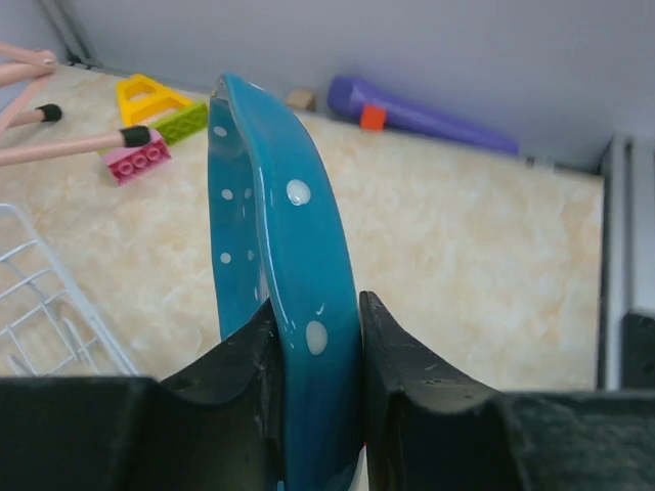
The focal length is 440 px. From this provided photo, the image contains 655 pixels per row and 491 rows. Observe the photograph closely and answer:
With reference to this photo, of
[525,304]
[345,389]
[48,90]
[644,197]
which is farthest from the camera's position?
[48,90]

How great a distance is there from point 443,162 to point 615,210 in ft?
0.563

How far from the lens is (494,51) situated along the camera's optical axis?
45.6 cm

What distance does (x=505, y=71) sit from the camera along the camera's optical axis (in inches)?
18.45

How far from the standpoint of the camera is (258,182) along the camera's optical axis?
11.6cm

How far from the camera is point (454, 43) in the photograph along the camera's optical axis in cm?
46.5

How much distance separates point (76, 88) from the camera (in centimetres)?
57.1

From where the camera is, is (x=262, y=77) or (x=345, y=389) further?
(x=262, y=77)

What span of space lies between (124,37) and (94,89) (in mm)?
104

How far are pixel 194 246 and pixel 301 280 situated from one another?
0.340m

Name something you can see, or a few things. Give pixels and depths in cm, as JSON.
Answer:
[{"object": "blue polka-dot plate", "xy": [278, 184], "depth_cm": 11.5}]

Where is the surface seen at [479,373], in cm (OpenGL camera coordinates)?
(11.9, -10.1, -34.5)

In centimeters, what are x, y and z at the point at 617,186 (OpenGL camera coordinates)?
(29.3, 5.9, -44.5)

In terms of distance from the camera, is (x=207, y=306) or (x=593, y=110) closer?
(x=207, y=306)

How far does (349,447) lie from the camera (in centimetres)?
10.3

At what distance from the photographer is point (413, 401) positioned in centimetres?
5.8

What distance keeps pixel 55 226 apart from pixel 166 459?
0.481 m

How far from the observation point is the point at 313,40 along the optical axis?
519 mm
